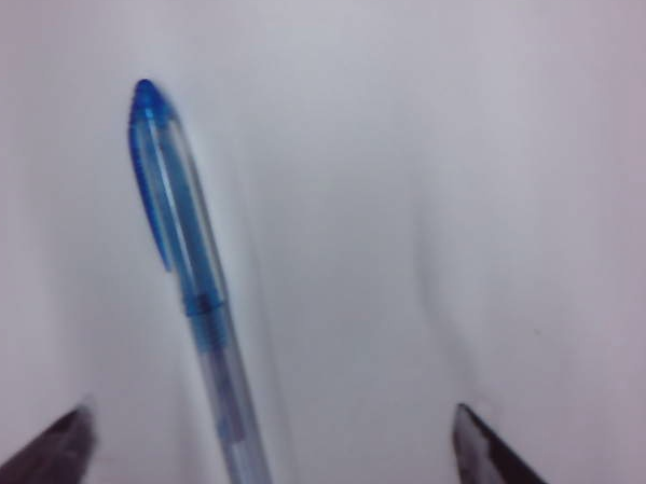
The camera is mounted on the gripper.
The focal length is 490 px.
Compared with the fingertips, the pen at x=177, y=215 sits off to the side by 3 centimetres left.
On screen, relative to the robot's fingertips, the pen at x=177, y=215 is higher.
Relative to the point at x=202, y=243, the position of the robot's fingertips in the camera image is lower.
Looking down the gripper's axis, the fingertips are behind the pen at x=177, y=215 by 6 centimetres.
